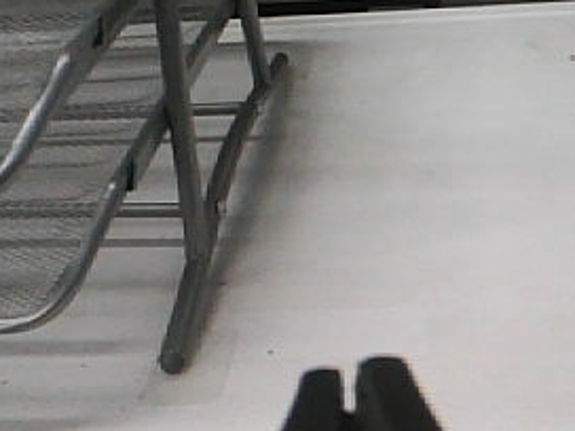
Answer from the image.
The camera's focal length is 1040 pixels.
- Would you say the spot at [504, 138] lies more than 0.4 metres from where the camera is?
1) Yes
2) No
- 1)
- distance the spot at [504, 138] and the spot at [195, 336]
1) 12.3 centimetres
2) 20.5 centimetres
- 2)
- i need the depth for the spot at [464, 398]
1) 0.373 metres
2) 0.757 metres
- 1)
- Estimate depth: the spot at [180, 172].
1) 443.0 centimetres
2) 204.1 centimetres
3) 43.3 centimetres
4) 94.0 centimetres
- 3)
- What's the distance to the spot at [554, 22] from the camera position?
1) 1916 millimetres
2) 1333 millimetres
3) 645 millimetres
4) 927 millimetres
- 3)
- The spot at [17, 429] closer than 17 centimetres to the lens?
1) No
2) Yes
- 1)
